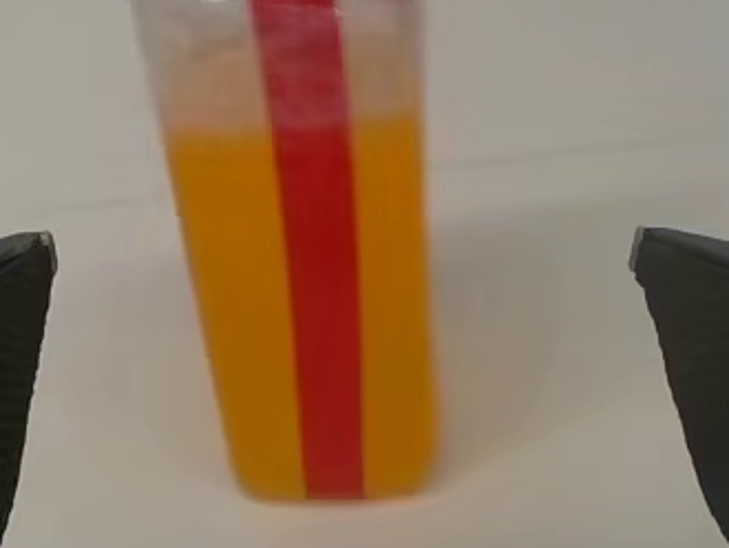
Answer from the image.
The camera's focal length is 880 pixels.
<question>Please determine whether pixel [186, 20] is closer to the camera than pixel [376, 423].</question>
<answer>Yes.</answer>
<question>Depth to pixel [261, 460], please.</question>
<answer>Seen from the camera, pixel [261, 460] lies at a depth of 17.0 centimetres.</answer>
<question>10 centimetres — is pixel [259, 272] closer than that to the camera?</question>
<answer>No.</answer>
